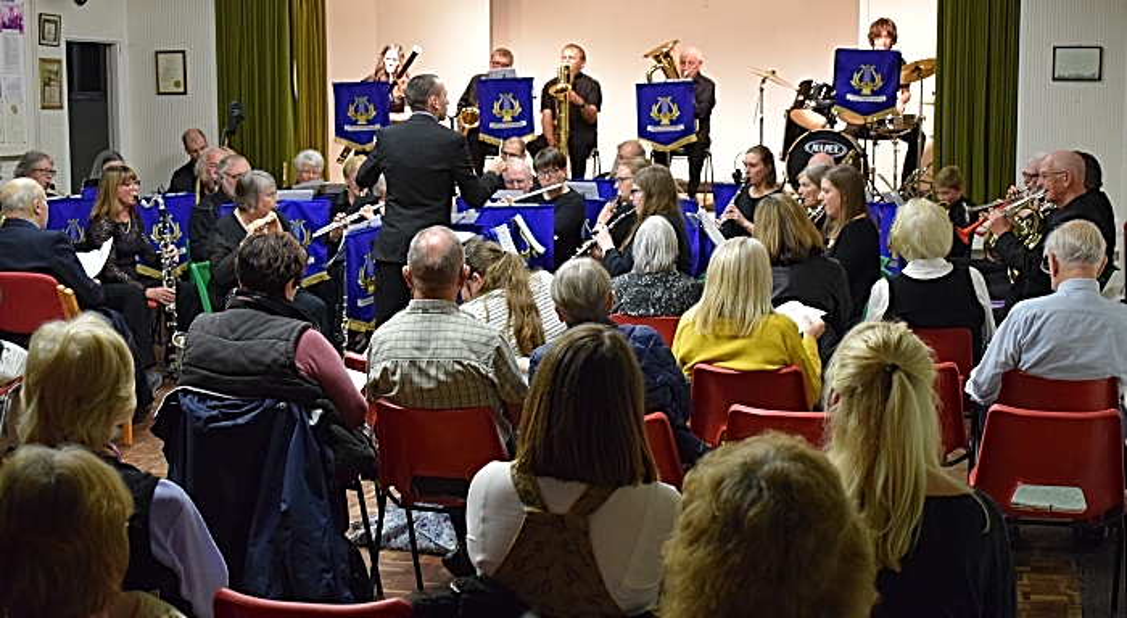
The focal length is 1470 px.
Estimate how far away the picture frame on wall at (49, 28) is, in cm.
1104.7
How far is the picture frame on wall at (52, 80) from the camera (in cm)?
1107.0
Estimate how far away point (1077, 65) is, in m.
10.695
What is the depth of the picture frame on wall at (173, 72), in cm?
1252.3
